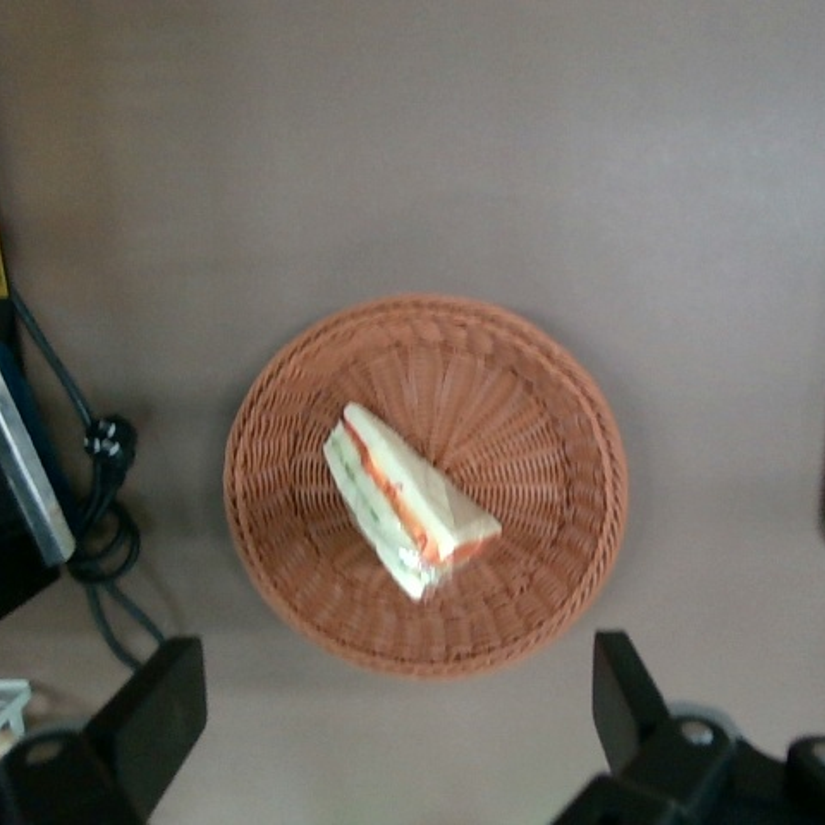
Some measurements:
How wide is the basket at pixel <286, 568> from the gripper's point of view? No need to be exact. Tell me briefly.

The basket at pixel <286, 568> measures 29 cm across.

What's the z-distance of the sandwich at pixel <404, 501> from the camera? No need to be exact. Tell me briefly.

The range from the camera to the sandwich at pixel <404, 501> is 44 cm.

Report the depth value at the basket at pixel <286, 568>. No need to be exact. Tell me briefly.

Relative to the camera, the basket at pixel <286, 568> sits at a depth of 52 cm.

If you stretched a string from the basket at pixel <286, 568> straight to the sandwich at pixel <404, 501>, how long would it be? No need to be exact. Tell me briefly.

distance from the basket at pixel <286, 568> to the sandwich at pixel <404, 501> is roughly 14 cm

